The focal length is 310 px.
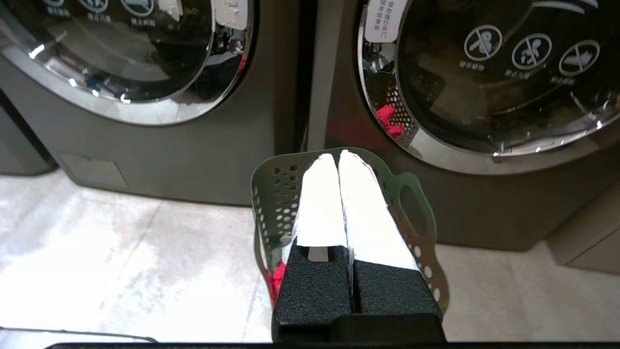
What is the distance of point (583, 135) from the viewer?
21.78 inches

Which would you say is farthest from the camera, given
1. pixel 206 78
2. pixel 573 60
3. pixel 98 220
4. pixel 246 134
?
pixel 98 220

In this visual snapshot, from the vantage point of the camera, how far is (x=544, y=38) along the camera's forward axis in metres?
0.462

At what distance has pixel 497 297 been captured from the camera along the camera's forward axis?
779 millimetres

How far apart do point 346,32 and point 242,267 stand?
579mm

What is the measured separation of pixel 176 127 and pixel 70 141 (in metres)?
0.296

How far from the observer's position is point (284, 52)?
0.575 metres

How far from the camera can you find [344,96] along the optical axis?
59.1cm

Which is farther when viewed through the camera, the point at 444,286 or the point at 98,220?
the point at 98,220

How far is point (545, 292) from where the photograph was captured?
31.50 inches

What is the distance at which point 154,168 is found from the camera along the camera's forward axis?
0.802 meters

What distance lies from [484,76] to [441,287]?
34.5cm

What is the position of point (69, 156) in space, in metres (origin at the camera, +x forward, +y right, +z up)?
(0.811, -0.617, 0.042)

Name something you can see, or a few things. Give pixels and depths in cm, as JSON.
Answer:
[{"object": "green laundry basket", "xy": [271, 203], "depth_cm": 69.3}]

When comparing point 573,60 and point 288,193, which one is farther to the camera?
point 288,193

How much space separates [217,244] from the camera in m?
0.819

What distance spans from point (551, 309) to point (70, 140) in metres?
1.243

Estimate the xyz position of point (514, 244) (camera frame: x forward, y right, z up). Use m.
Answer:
(0.833, 0.541, -0.188)
